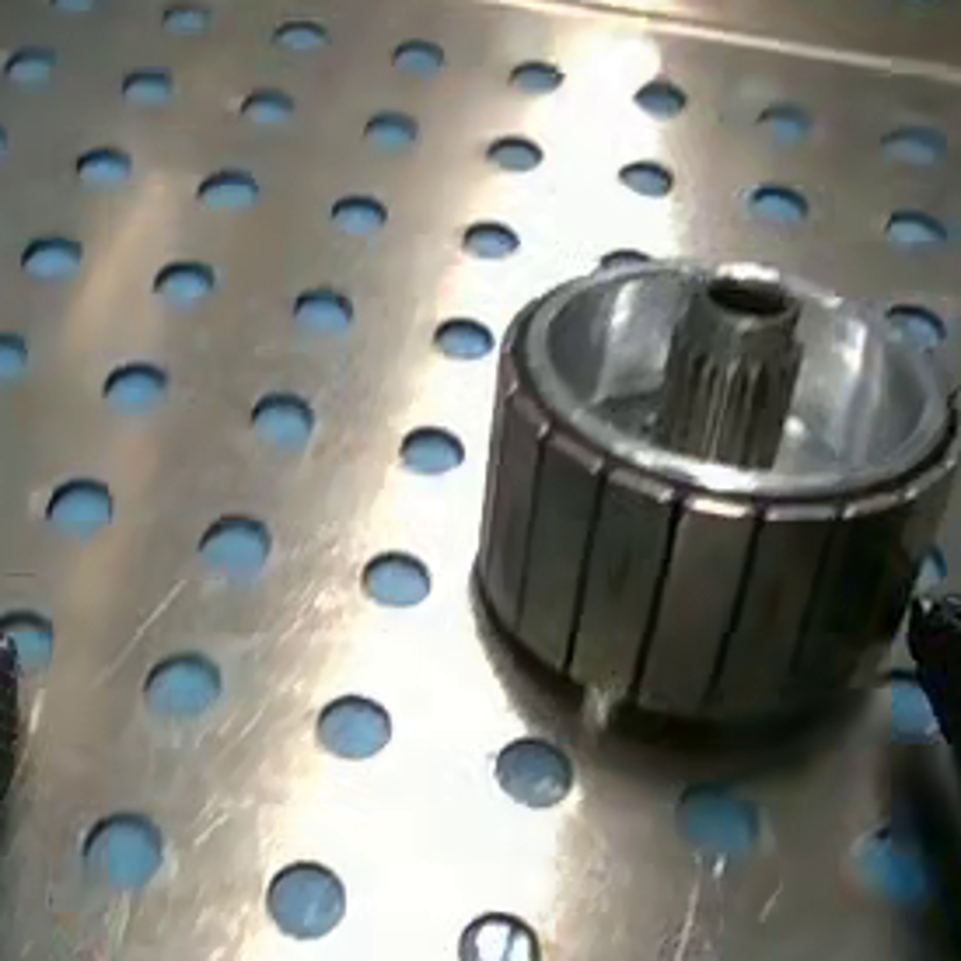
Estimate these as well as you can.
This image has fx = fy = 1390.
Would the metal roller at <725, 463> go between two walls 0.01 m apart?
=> no
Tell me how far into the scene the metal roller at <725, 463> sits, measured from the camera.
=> 104 mm
